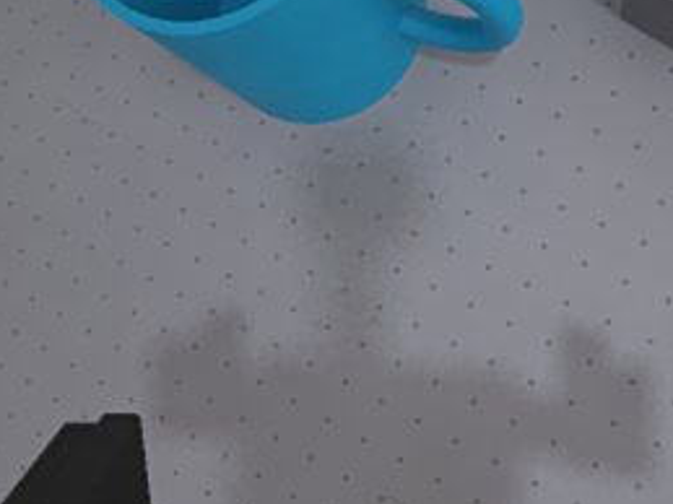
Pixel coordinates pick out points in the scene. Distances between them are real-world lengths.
range point 58,68 to point 284,432 = 15 centimetres
measured depth of point 29,242 = 27 centimetres
range point 287,450 to point 29,242 = 11 centimetres
